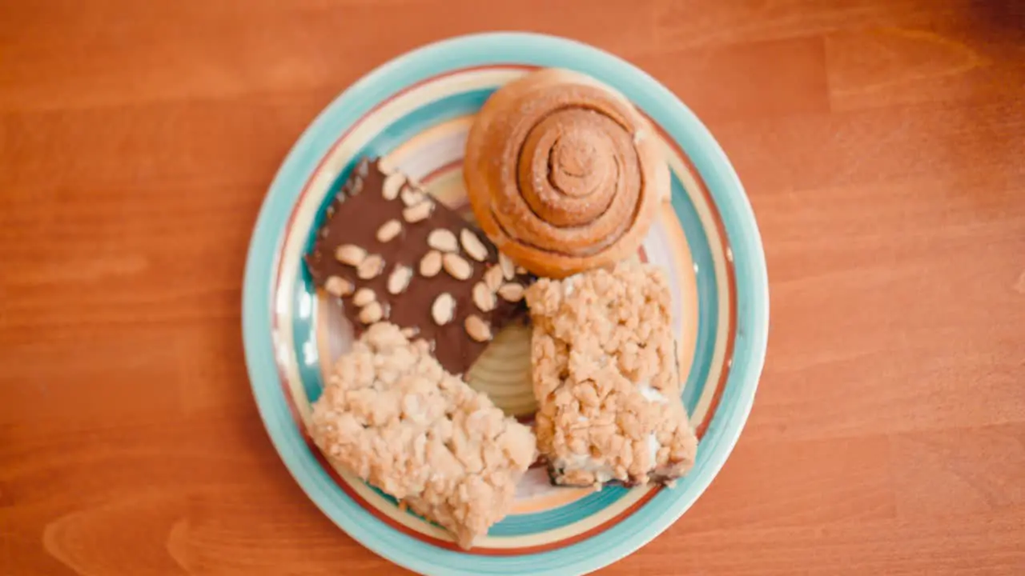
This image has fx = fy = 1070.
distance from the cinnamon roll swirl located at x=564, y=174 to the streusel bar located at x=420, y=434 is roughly thirteen centimetres
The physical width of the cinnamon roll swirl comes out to nine centimetres.
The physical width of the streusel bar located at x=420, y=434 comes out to six centimetres.
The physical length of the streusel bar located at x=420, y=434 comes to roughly nine centimetres.
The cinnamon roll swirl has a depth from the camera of forty-five centimetres.
